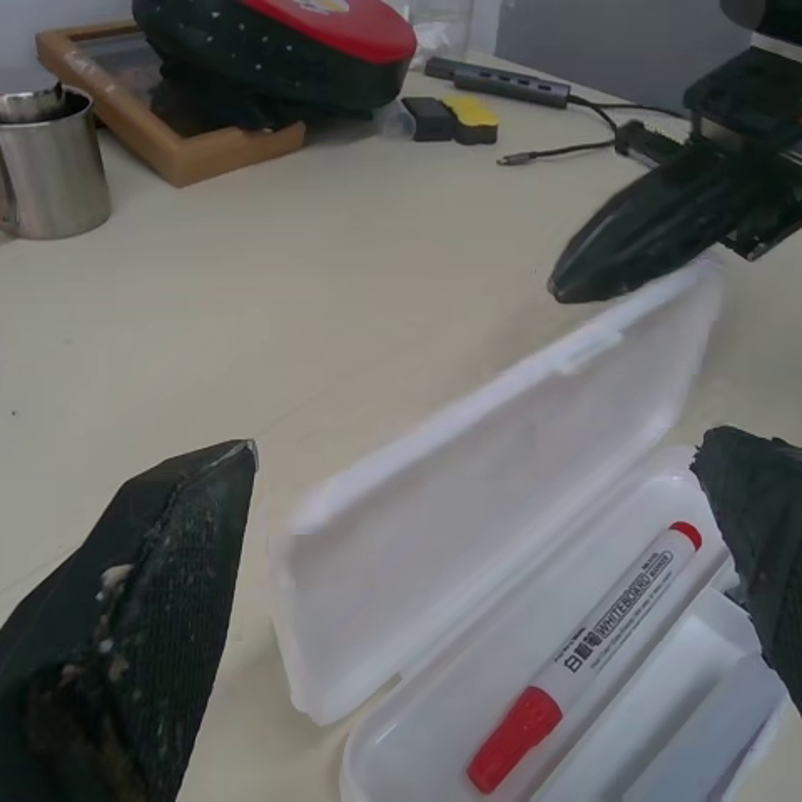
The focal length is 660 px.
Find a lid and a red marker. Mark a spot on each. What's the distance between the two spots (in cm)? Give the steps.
Lid: pixel (393, 555), depth ≈ 20.6 cm
Red marker: pixel (583, 655), depth ≈ 22.3 cm
Gap across the image ≈ 7.4 cm
Depth gap = 22.3 - 20.6 = 1.7 cm
Straight-line distance = √(gap across the image² + depth gap²) = √(7.4² + 1.7²) = 7.6 cm
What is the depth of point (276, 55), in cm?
46.7
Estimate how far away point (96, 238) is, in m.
0.42
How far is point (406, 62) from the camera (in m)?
0.56
